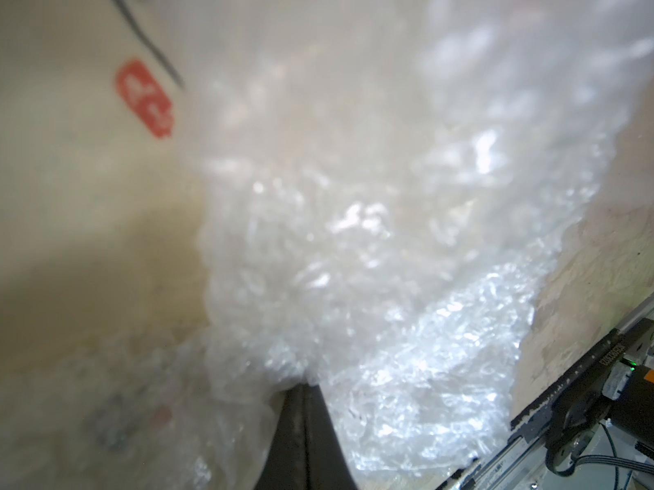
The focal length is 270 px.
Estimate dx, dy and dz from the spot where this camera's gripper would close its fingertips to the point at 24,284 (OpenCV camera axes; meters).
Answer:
(-0.055, -0.041, -0.043)

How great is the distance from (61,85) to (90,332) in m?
0.05

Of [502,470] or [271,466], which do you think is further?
[502,470]

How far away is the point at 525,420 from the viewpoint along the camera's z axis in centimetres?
23.4

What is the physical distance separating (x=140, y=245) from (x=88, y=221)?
1.1 cm

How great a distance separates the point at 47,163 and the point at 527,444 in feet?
1.12

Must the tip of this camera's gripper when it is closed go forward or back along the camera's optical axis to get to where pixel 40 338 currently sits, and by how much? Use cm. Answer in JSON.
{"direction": "back", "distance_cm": 3.7}

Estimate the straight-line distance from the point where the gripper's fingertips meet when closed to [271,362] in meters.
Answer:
0.02

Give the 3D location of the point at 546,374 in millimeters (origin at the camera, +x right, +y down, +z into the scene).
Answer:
(169, 94, 232)

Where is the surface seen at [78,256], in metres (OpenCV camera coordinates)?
(-0.056, 0.002, 0.056)

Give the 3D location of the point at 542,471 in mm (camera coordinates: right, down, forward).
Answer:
(199, 198, 280)

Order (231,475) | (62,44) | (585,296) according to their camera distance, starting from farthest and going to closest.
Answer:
(585,296) → (231,475) → (62,44)

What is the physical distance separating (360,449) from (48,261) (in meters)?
0.13

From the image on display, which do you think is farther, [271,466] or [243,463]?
[243,463]

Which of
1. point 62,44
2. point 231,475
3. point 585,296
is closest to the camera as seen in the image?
point 62,44

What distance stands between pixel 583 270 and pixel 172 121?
0.866ft

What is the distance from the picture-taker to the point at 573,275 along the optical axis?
0.20m

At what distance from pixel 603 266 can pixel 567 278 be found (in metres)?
0.06

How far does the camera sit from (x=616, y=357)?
28.3 centimetres

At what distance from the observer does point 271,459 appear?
62 mm

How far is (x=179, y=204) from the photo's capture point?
6.3cm

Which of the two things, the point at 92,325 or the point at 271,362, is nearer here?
the point at 92,325

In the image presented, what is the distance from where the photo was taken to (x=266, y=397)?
88 millimetres

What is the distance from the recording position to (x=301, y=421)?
0.243ft

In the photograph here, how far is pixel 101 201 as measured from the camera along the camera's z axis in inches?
2.18

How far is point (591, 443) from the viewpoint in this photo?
0.30 meters

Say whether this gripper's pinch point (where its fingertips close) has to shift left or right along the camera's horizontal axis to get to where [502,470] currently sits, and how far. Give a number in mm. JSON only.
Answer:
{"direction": "right", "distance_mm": 147}
